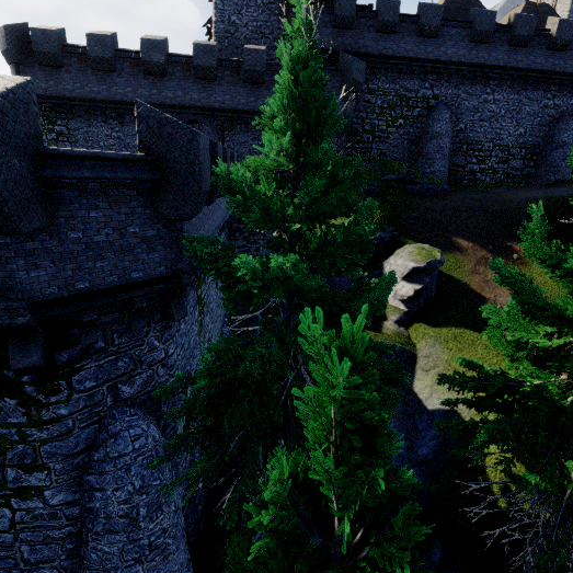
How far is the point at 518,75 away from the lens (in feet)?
84.2

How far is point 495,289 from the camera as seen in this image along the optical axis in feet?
51.3

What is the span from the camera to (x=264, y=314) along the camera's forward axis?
2139 cm

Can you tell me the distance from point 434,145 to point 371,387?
27808mm

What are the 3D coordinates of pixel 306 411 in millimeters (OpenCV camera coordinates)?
(181, 1124, 3161)

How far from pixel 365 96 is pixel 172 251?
23696 mm

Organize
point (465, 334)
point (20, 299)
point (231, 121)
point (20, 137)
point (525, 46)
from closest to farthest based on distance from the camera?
point (20, 137) → point (20, 299) → point (465, 334) → point (231, 121) → point (525, 46)

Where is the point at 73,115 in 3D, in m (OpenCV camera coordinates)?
(-13.47, -10.85, 22.49)

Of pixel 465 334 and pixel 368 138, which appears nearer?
pixel 465 334

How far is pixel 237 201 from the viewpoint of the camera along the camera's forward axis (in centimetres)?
654

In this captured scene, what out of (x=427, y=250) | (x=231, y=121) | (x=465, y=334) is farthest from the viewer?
(x=231, y=121)

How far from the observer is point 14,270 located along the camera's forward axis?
598 cm

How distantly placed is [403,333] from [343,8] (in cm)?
2227

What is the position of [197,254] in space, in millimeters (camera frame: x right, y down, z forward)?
(-1789, -645, 7130)

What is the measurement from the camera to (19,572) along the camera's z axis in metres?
8.72

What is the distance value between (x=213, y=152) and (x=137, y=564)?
422 inches

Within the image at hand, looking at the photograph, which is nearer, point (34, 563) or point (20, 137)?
point (20, 137)

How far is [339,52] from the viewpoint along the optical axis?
79.8 feet

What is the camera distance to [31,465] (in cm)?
775

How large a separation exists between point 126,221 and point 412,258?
36.7 ft

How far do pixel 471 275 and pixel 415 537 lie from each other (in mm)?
15498

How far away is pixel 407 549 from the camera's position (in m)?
3.30

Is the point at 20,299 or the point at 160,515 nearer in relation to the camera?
the point at 20,299
